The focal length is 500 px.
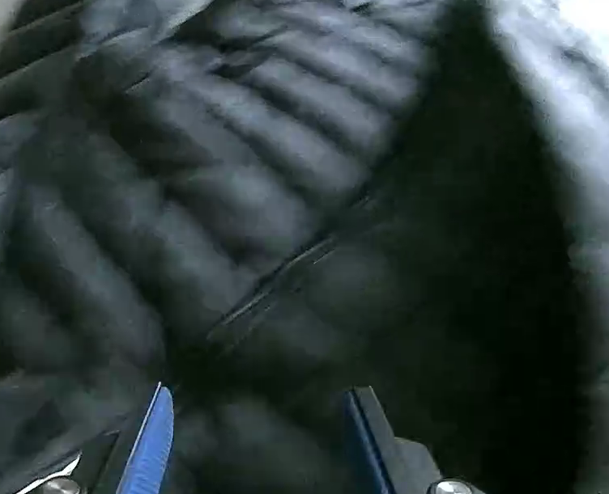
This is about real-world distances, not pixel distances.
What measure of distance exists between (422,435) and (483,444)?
0.024 metres

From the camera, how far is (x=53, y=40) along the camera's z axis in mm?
266

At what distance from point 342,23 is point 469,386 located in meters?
0.233

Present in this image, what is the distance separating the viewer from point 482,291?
199mm

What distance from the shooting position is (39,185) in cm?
22.2

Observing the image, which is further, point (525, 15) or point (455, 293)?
point (525, 15)

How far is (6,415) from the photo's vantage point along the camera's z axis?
16.5 centimetres

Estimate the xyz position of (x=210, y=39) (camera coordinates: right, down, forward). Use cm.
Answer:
(-5.4, -12.6, 28.2)

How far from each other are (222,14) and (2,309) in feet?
0.720

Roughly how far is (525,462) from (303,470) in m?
0.082

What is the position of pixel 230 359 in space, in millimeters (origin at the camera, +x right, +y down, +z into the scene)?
(-29, 44, 193)

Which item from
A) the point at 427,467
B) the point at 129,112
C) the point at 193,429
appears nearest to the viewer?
the point at 427,467

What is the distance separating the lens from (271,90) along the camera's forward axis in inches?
10.27

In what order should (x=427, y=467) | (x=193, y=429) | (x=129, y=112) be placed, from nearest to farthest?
(x=427, y=467)
(x=193, y=429)
(x=129, y=112)

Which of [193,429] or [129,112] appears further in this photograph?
[129,112]

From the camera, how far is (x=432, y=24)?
30.3cm

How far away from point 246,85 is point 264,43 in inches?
1.58

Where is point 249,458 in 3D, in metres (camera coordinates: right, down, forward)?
(-0.019, 0.077, 0.172)

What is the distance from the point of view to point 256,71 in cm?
26.7

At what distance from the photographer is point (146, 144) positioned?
0.764 ft

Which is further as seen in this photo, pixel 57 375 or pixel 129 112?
pixel 129 112

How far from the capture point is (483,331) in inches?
7.49

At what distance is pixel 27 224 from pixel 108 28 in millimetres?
141
